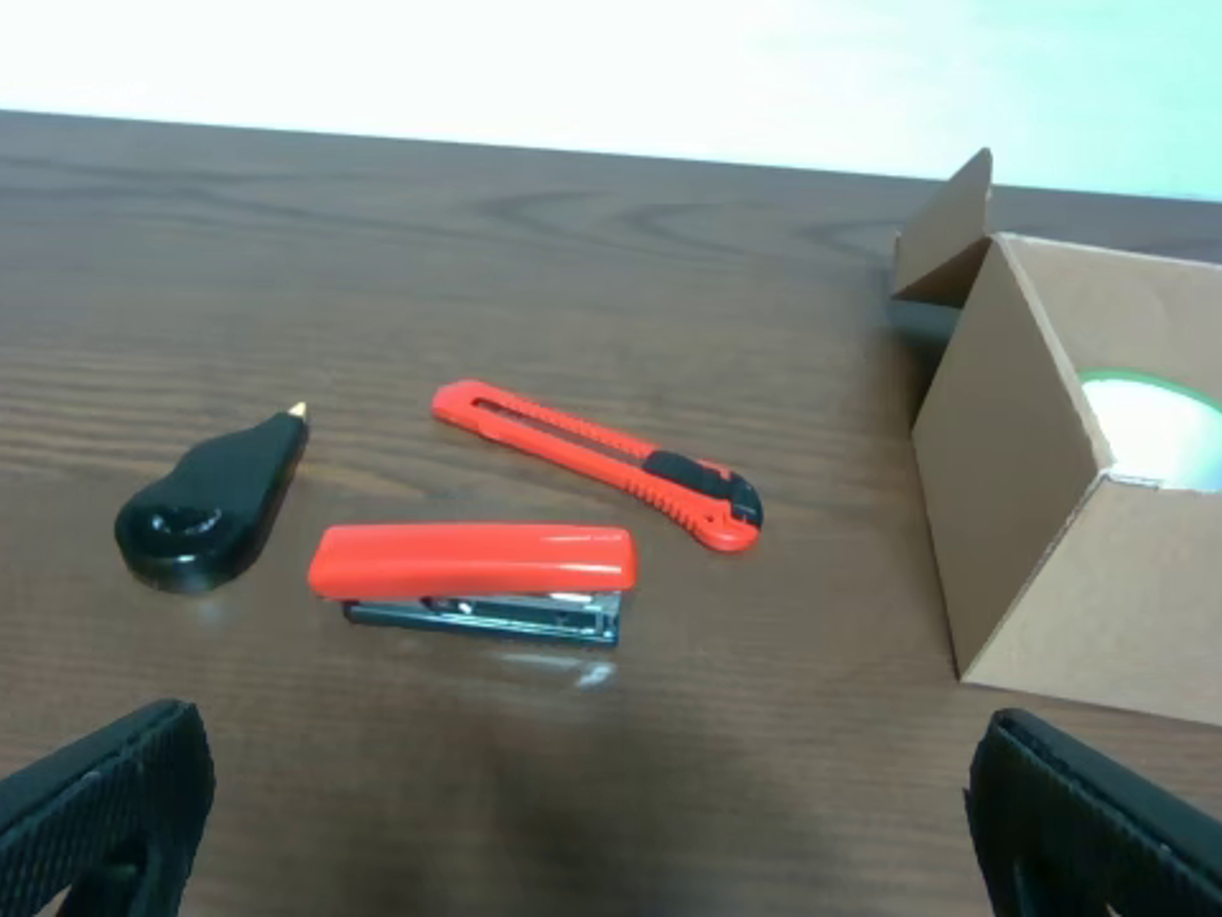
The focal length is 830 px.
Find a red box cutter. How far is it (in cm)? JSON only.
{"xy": [691, 487], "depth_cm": 32.0}
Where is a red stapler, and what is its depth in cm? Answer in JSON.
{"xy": [525, 582], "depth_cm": 25.5}
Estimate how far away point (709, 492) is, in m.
0.319
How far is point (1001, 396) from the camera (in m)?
0.279
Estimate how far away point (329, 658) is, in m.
0.267
